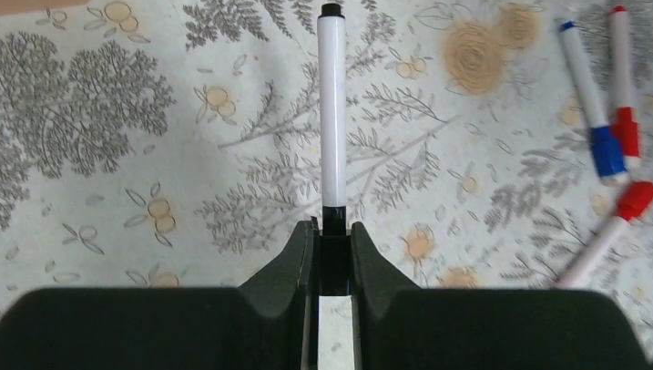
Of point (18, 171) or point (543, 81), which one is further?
point (543, 81)

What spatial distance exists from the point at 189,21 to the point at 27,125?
8.7 centimetres

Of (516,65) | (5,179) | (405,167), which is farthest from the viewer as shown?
(516,65)

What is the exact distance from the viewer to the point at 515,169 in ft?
0.782

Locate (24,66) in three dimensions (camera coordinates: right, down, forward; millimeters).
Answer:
(-135, -53, 177)

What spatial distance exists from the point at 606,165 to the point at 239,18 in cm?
24.3

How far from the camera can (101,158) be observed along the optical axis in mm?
183

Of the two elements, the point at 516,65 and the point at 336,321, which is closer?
the point at 336,321

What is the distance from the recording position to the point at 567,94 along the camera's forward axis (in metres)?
0.251

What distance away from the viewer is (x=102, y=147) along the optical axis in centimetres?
18.4

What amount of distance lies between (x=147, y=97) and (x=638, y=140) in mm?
299

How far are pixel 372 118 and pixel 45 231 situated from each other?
165 mm

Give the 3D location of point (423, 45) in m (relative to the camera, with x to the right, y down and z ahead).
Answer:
(0.057, -0.082, 0.226)

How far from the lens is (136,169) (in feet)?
0.613

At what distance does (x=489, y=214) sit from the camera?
0.232 m

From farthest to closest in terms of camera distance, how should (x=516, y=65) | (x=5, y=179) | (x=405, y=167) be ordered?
(x=516, y=65) → (x=405, y=167) → (x=5, y=179)

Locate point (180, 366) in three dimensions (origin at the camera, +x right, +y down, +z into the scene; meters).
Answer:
(-0.011, 0.014, 0.031)

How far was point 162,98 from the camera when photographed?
0.626ft

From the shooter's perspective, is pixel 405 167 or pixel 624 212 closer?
pixel 405 167

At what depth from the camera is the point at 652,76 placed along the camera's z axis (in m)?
0.271

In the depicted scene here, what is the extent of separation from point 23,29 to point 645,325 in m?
0.234

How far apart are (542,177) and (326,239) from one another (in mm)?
172

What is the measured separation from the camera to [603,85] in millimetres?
258
